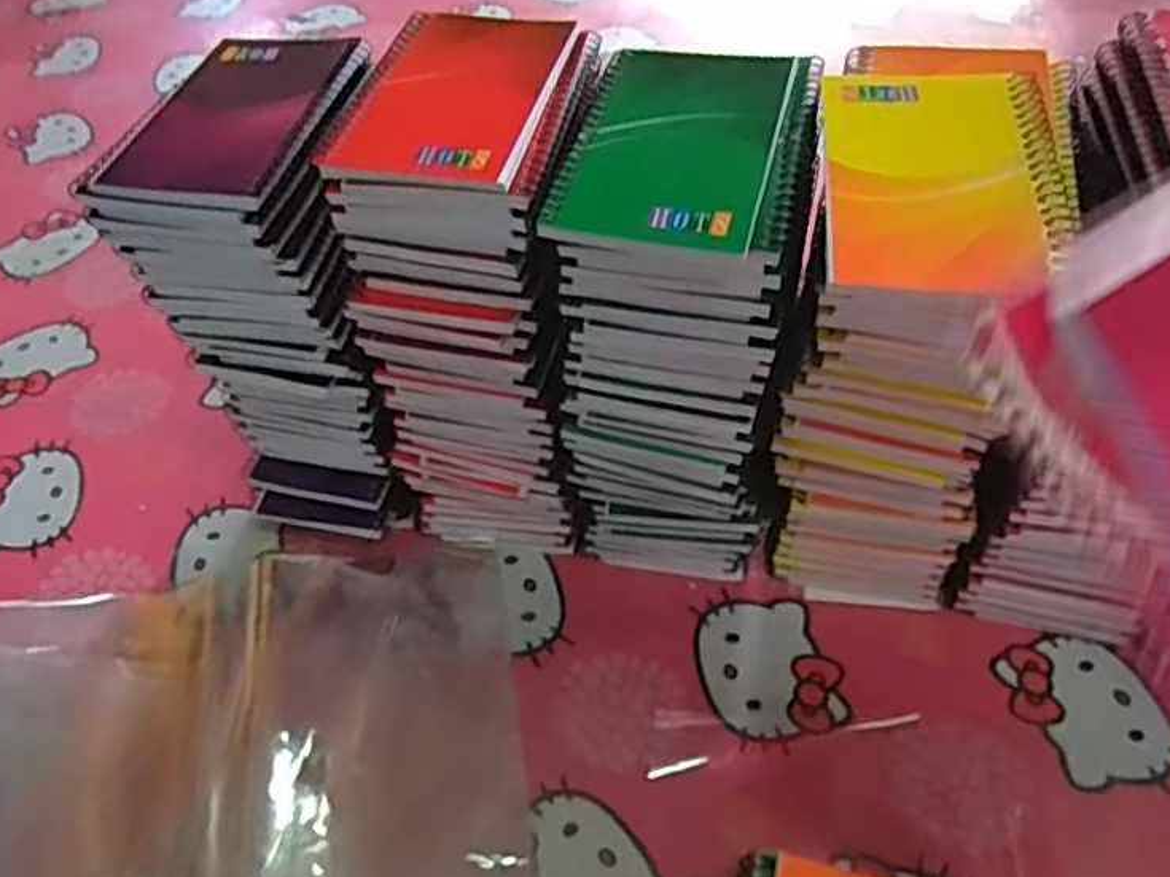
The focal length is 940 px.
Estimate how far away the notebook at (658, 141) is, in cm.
38.7
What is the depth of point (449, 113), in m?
0.409
